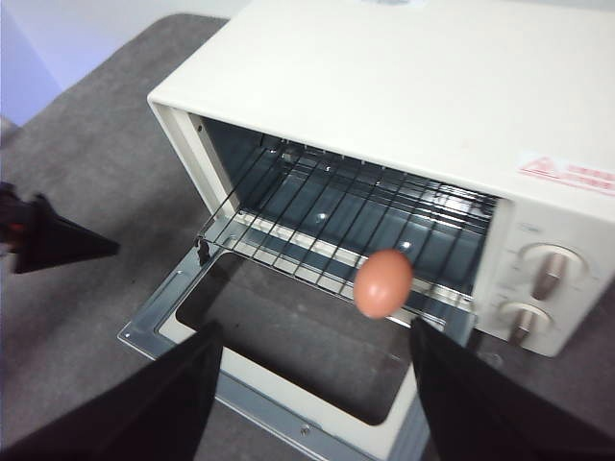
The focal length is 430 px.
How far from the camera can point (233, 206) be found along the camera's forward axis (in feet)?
1.485

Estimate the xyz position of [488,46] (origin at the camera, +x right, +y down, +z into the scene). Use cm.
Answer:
(13.0, -13.7, 32.6)

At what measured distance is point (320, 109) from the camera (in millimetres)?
313

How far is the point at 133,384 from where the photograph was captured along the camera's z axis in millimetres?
85

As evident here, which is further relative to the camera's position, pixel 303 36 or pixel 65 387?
pixel 65 387

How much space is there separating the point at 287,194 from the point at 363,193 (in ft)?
0.300

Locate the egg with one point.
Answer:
[382, 282]

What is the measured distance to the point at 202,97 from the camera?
13.57 inches

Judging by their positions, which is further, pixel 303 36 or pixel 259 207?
pixel 259 207

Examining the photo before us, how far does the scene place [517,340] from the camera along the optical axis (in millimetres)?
322

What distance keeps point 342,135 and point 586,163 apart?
0.476 feet

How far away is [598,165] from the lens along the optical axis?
0.244 metres

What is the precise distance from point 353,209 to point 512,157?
0.831 feet

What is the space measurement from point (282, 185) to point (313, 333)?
0.621 feet

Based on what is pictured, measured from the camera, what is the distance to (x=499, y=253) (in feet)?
0.948

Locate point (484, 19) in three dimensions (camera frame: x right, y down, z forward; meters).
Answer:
(0.135, -0.168, 0.348)

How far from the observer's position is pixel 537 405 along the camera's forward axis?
0.076 metres

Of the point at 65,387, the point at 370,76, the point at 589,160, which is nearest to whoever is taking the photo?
the point at 589,160
